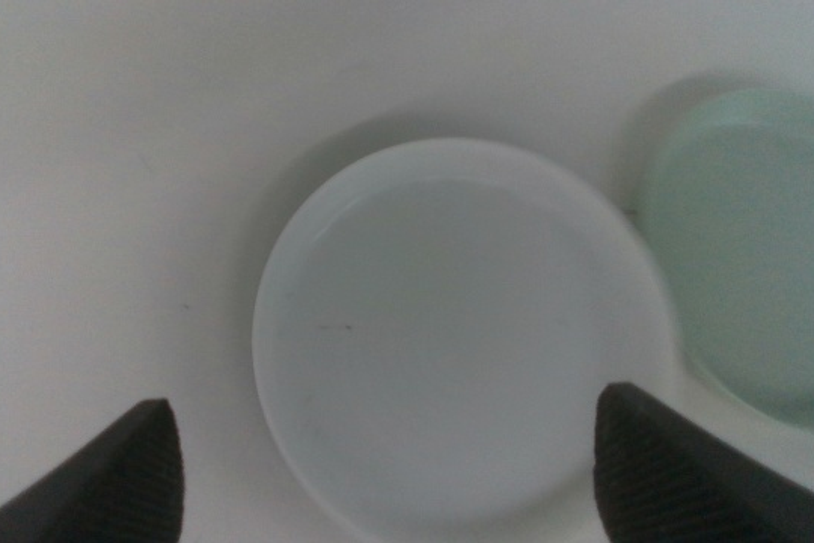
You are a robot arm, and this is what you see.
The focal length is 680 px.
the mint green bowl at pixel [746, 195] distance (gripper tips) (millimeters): 335
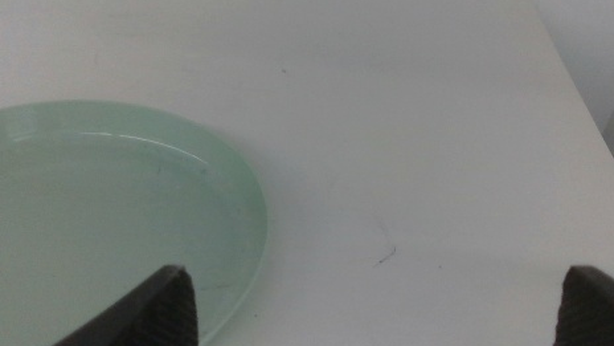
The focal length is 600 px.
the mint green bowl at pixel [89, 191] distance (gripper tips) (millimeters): 234
